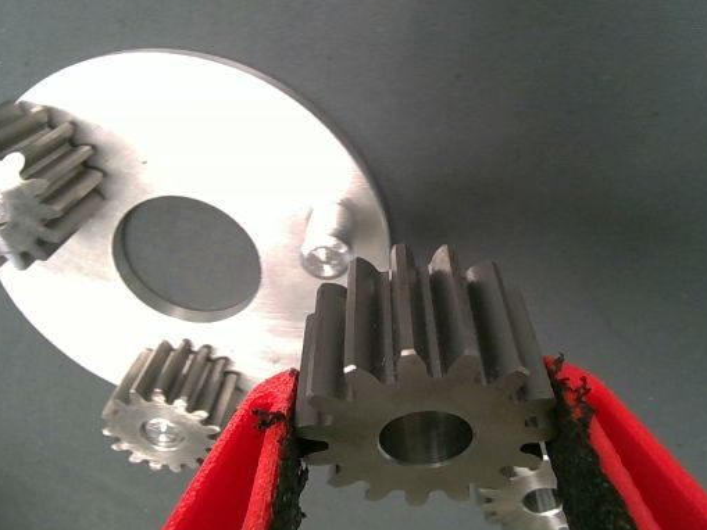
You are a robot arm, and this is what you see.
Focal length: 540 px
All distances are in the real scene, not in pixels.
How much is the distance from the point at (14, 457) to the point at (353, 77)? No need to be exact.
24 centimeters or so.
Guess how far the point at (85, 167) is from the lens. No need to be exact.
Estimated at 17 centimeters.
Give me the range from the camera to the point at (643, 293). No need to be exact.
Roughly 19 centimeters from the viewpoint.
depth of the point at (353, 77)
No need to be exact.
Depth: 15 centimeters.
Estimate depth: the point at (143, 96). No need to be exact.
It's about 15 centimeters away.
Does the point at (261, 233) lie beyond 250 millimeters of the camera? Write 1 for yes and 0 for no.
0
